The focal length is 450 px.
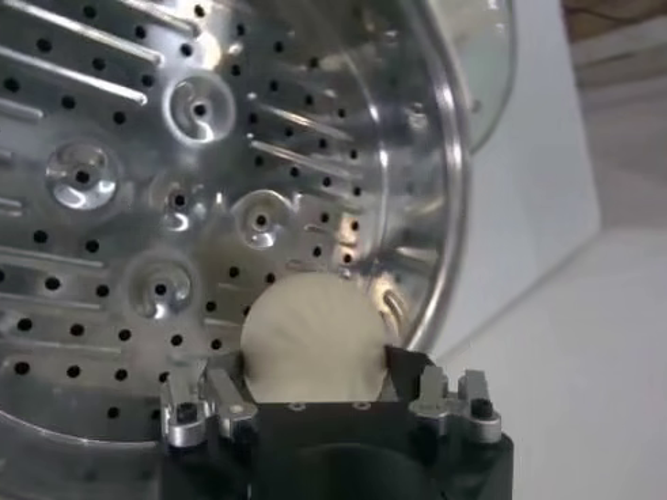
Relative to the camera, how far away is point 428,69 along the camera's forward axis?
24.6 cm

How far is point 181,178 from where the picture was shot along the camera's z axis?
0.248m

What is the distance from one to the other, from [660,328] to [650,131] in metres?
0.646

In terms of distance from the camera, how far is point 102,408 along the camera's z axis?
9.31 inches

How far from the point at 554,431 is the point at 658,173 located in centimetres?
59.8

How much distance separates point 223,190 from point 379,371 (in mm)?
135

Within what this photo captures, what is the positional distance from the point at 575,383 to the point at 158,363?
1.382 ft

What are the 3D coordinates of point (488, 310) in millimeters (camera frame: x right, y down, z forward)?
(199, 78, 594)

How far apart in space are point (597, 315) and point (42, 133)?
58.7 centimetres

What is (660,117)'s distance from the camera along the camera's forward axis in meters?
1.016

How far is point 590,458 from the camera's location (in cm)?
40.0

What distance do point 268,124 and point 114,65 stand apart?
0.089 m

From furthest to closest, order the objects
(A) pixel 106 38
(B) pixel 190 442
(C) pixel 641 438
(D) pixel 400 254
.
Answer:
(C) pixel 641 438 → (D) pixel 400 254 → (A) pixel 106 38 → (B) pixel 190 442

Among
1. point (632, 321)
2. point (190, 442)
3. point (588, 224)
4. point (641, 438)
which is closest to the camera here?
point (190, 442)

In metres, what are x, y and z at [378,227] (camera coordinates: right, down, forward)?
(0.030, -0.015, 0.309)

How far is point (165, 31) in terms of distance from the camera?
0.236 meters

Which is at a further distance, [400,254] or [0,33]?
[400,254]

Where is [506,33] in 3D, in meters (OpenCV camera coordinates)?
(0.210, -0.265, 0.566)

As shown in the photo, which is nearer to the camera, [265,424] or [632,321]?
[265,424]

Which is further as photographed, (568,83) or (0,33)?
(568,83)

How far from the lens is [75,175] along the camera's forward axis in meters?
0.220

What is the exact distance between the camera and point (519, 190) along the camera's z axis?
1.983ft

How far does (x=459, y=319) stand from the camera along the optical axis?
0.570 meters
